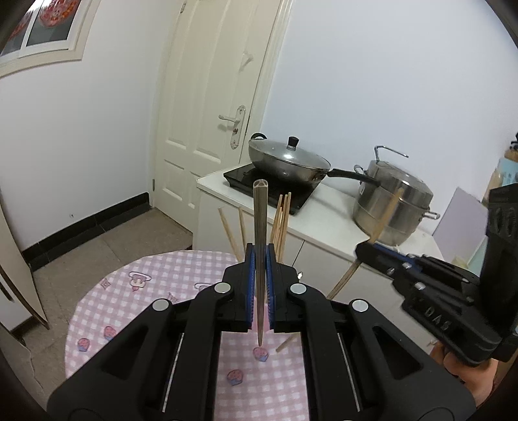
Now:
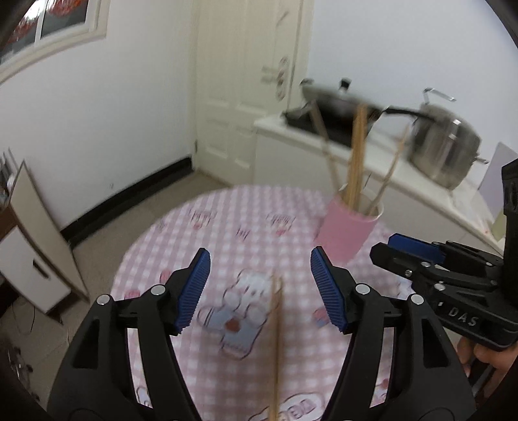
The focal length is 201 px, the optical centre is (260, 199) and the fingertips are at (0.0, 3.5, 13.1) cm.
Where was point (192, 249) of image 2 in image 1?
[129, 310]
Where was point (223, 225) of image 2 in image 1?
[156, 290]
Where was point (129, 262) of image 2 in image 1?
[80, 313]
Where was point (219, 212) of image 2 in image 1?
[154, 276]
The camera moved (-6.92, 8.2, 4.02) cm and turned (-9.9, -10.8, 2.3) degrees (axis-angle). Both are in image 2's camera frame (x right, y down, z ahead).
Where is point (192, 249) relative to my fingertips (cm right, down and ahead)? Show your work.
Same point in image 1: (129, 310)
Lens distortion: too large to triangulate
Depth by eye ≈ 30.8 cm
Right of the camera ≈ -11.1 cm
Down from the camera ≈ 8.1 cm
From the fingertips = (right, down, depth) - fingertips = (-11.1, 8.1, 30.8) - (0.0, 3.5, 13.1) = (-11.1, 4.6, 17.7) cm
Is that point where the fingertips would close? no
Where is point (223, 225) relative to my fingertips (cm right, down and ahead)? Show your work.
Same point in image 1: (156, 290)
Lens distortion: too large to triangulate
Depth by eye ≈ 35.8 cm
Right of the camera ≈ -6.8 cm
Down from the camera ≈ 4.7 cm
From the fingertips = (right, down, depth) - fingertips = (-6.8, 4.7, 35.8) - (0.0, 3.5, 13.1) = (-6.8, 1.2, 22.7) cm
Is that point where the fingertips would close? no
